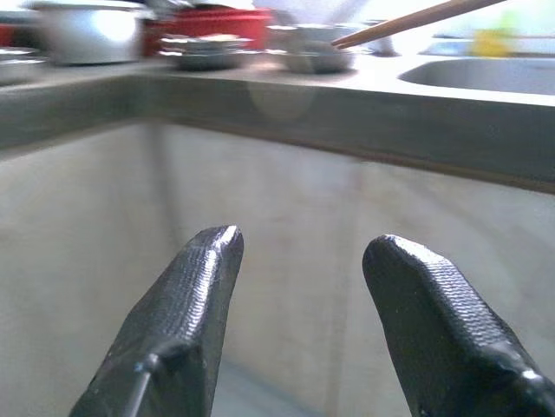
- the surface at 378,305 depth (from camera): 0.09 m
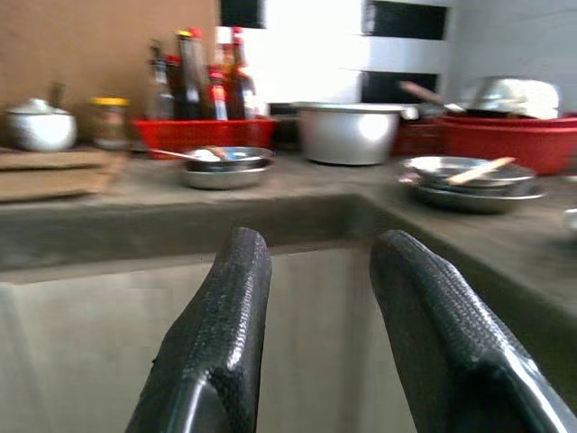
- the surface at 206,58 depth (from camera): 0.94 m
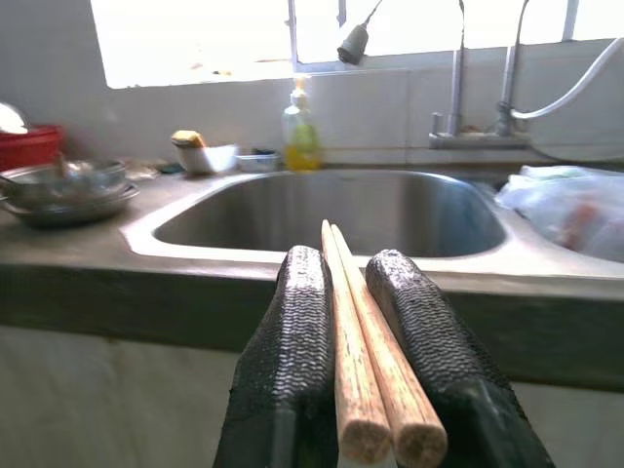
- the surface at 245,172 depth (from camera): 0.83 m
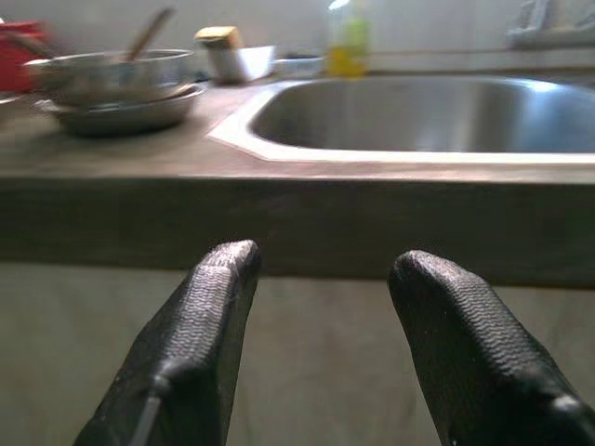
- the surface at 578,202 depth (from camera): 0.23 m
